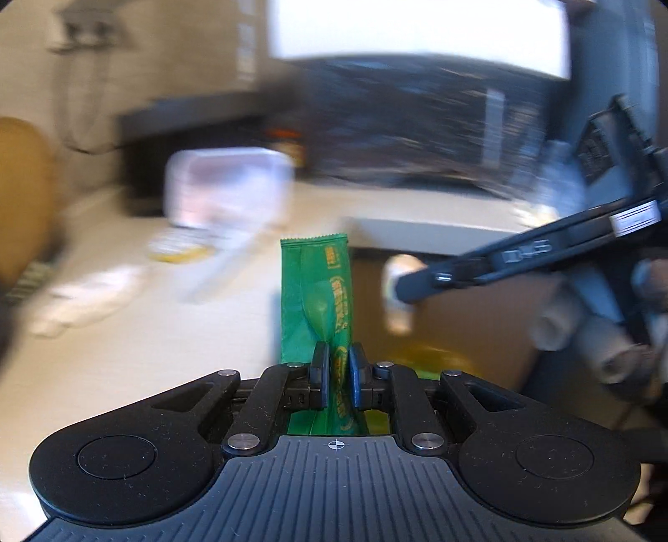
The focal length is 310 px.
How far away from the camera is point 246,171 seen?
1.475 feet

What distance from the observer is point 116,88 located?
0.525 metres

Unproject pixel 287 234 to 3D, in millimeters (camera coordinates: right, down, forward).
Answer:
(-67, -63, 446)

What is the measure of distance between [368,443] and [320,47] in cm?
58.7

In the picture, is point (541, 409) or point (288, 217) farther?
point (288, 217)

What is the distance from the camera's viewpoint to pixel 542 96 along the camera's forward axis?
405 millimetres

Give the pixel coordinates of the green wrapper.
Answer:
(319,292)

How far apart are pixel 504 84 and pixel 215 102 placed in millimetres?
509

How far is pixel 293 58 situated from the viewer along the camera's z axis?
18.36 inches

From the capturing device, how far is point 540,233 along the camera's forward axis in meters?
0.131

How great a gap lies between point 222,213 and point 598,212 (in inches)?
16.26

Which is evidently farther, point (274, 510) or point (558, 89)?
point (558, 89)

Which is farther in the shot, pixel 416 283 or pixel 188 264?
pixel 188 264

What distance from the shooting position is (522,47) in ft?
1.172

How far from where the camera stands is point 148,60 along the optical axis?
1.930 ft

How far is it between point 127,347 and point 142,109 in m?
0.435

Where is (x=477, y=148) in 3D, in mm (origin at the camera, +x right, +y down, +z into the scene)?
(269, -241, 501)

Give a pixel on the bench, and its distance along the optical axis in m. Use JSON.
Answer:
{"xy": [125, 333], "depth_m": 0.268}

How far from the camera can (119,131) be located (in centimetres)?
46.3
